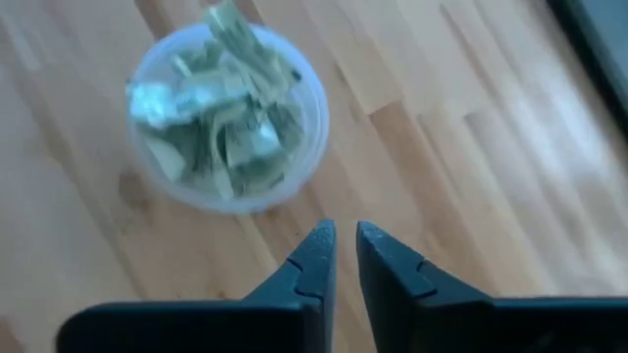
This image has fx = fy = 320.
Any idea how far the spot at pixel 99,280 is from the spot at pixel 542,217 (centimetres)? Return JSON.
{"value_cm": 39.6}
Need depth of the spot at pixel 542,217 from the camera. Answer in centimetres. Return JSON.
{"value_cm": 32.4}
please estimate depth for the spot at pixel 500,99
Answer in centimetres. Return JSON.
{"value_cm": 33.2}
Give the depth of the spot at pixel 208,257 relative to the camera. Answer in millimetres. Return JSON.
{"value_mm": 237}
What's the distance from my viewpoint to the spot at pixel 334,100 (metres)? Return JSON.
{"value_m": 0.282}
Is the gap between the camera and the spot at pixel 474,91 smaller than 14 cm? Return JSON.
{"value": false}
